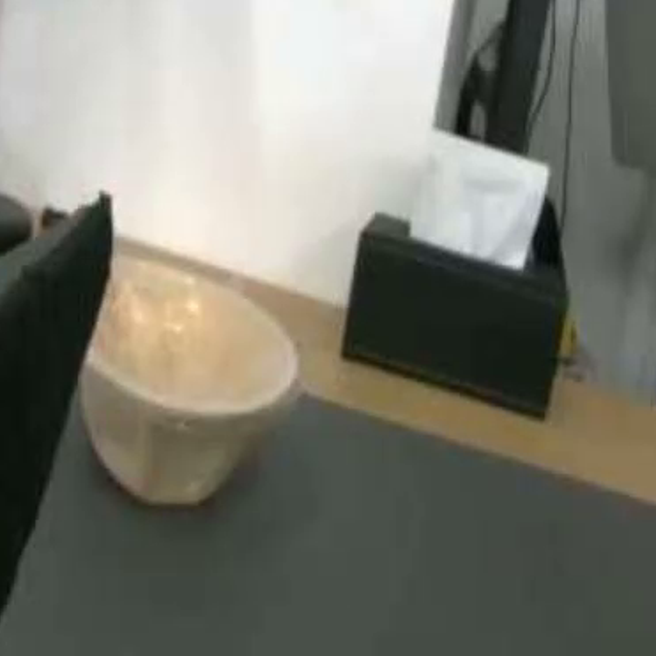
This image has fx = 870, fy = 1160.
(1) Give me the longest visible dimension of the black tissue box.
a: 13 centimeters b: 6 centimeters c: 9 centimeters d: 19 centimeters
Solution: d
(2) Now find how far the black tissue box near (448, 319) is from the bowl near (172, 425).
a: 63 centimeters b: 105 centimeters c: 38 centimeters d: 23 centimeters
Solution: c
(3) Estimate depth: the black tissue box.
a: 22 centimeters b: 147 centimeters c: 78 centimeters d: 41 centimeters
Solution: c
